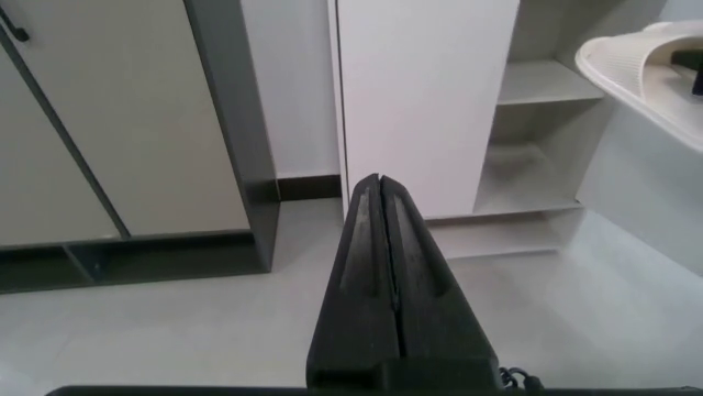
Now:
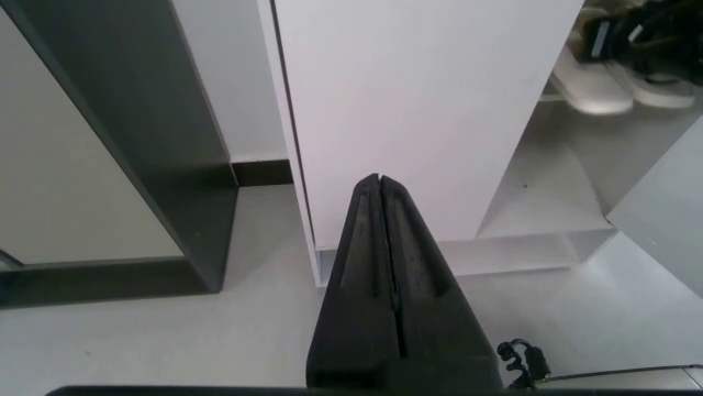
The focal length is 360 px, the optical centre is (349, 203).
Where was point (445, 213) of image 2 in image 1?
[448, 188]
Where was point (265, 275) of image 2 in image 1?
[307, 261]
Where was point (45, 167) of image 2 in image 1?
[180, 147]
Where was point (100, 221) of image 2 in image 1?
[201, 194]
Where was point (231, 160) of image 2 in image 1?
[277, 176]
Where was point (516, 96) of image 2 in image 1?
[486, 90]
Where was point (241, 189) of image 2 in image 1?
[282, 203]
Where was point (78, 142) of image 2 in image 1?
[208, 126]
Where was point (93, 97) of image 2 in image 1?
[222, 97]
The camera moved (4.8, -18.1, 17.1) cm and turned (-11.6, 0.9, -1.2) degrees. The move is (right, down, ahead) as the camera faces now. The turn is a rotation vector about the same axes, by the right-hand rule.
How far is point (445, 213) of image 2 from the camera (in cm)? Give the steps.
Match in image 1: (448, 188)
Lens distortion: small
With the camera's turn undone = (448, 188) rotated by (11.6, -0.9, 1.2) degrees = (446, 116)
Disparity in y = 116 − 213 = -97 px
Pixels from centre = 116 − 203 = -87 px
Depth = (focal length × move down − pixels from centre × move ahead) / disparity = (360 × (-18.1) − (-87) × 17.1) / (-97) = (-6516 − (-1487.7)) / (-97) = -5028.3 / (-97) = 51.8 cm
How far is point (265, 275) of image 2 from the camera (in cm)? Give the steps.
Match in image 1: (307, 261)
Lens distortion: small
With the camera's turn undone = (307, 261) rotated by (11.6, -0.9, 1.2) degrees = (301, 187)
Disparity in y = 187 − 275 = -88 px
Pixels from centre = 187 − 203 = -16 px
Depth = (focal length × move down − pixels from centre × move ahead) / disparity = (360 × (-18.1) − (-16) × 17.1) / (-88) = (-6516 − (-273.6)) / (-88) = -6242.4 / (-88) = 70.9 cm
